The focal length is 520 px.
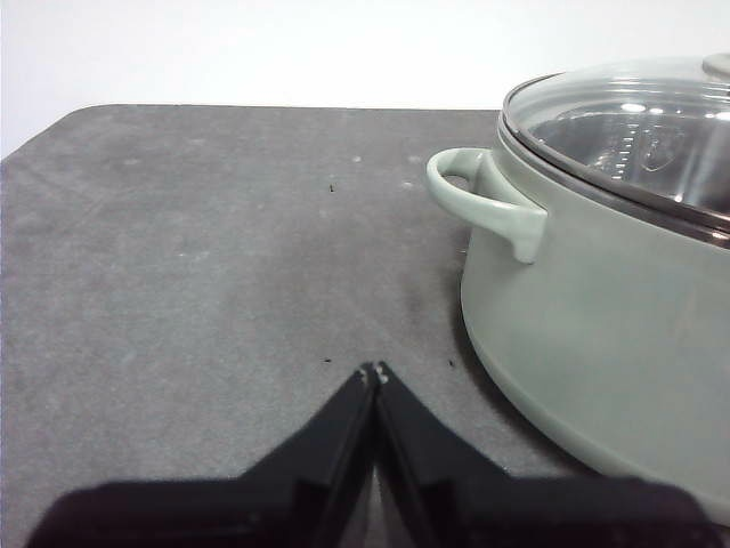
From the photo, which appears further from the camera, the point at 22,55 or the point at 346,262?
the point at 22,55

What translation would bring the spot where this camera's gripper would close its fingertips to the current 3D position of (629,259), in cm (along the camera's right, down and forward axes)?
(8.9, -3.2, 4.8)

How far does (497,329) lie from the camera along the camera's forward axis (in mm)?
250

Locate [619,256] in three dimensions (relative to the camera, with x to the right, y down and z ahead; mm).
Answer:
(87, -6, 183)

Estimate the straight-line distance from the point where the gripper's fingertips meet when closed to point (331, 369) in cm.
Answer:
16.7

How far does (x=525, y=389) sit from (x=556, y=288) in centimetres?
5.7

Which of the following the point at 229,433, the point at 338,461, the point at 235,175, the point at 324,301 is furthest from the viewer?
the point at 235,175

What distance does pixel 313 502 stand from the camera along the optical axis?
6.5 cm

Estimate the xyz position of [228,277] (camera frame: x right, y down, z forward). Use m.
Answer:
(-0.103, 0.002, 0.369)

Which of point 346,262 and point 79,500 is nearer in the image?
point 79,500

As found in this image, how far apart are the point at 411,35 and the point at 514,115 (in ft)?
1.615

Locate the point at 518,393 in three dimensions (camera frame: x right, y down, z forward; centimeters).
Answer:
(6.9, 5.6, 24.7)

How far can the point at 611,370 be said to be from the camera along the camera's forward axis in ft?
0.654

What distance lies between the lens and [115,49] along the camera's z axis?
2.221 feet

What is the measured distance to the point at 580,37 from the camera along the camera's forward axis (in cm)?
70.3

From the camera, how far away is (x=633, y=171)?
0.331 m

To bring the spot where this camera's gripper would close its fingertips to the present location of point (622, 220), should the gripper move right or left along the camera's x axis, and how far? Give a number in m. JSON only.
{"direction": "right", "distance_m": 0.085}

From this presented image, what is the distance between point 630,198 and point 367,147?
1.477ft

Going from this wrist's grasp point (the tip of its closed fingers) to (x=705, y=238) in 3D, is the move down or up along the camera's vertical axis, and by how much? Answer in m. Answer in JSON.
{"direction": "up", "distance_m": 0.038}

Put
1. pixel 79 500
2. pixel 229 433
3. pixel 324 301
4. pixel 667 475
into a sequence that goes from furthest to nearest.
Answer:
pixel 324 301 > pixel 229 433 > pixel 667 475 > pixel 79 500

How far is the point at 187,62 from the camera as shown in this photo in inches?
27.18

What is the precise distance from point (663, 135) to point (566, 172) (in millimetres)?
175

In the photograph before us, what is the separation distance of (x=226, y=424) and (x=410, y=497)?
0.202m

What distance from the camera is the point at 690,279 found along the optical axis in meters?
0.168

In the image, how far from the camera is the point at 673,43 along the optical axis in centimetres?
71.5

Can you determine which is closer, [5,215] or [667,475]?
[667,475]

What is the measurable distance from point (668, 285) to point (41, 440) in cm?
27.9
